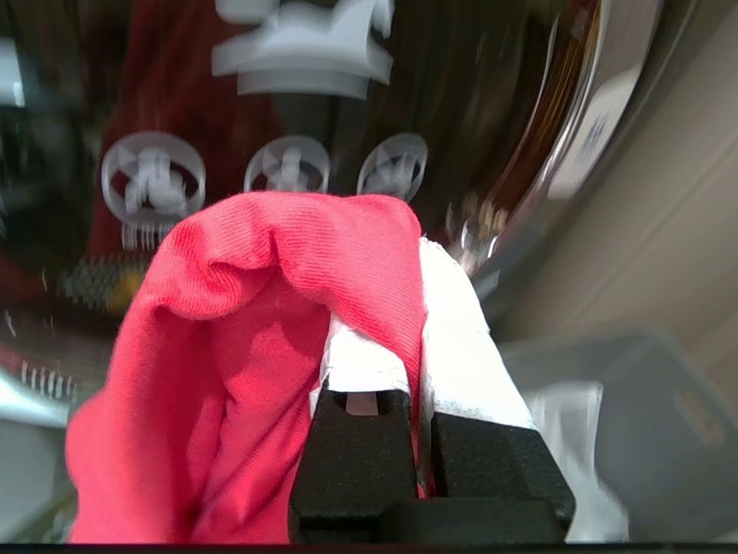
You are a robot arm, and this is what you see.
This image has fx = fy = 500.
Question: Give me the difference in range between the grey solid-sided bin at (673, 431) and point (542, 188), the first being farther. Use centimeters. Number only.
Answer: 28.6

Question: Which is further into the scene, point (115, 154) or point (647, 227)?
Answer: point (647, 227)

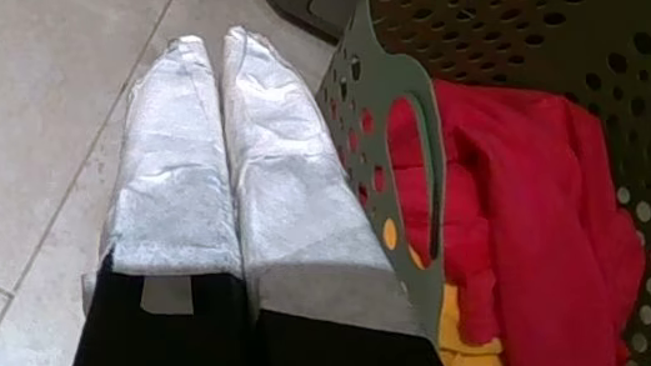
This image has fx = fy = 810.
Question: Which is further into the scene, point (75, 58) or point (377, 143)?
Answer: point (75, 58)

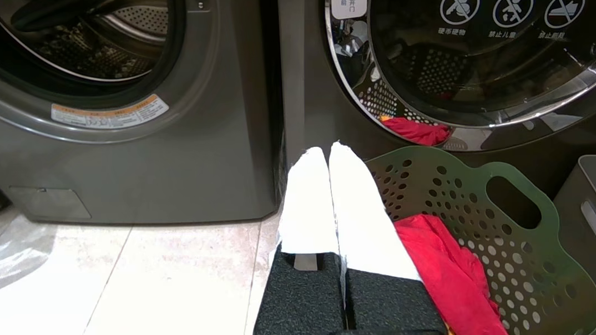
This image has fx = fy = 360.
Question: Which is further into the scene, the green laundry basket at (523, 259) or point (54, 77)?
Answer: point (54, 77)

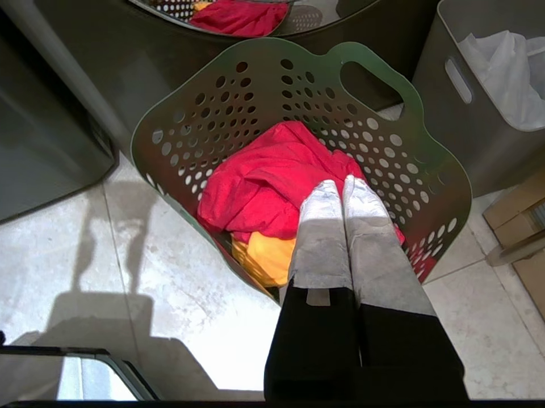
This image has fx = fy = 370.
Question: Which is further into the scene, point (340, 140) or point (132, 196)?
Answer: point (132, 196)

